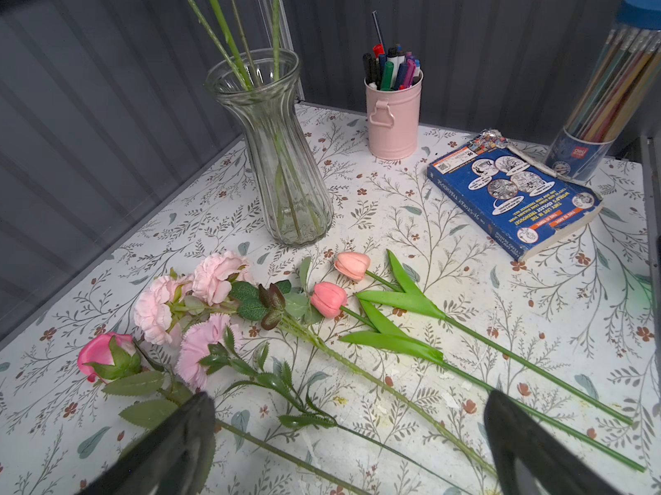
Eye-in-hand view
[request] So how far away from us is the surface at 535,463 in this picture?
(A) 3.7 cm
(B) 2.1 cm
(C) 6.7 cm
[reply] (C)
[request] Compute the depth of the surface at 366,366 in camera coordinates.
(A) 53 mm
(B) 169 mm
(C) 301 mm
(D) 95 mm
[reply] (C)
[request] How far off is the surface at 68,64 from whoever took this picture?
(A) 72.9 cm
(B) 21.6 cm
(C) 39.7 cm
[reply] (C)
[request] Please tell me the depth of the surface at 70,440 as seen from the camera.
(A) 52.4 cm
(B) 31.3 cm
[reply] (B)
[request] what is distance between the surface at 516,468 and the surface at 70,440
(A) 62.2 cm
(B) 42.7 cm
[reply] (B)
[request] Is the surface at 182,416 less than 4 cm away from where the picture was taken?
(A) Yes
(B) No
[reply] (B)
